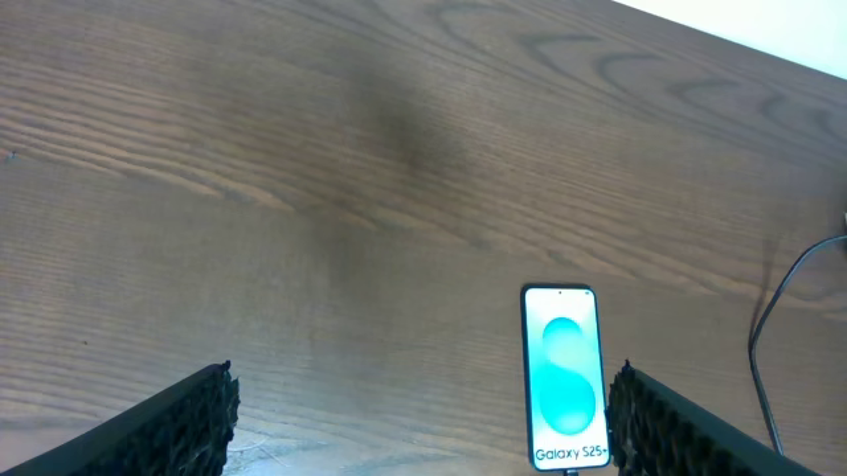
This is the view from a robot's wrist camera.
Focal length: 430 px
**Question:** Distance from the end of the fingers to the phone, please. Answer in inches.
**Answer:** 13.0 inches

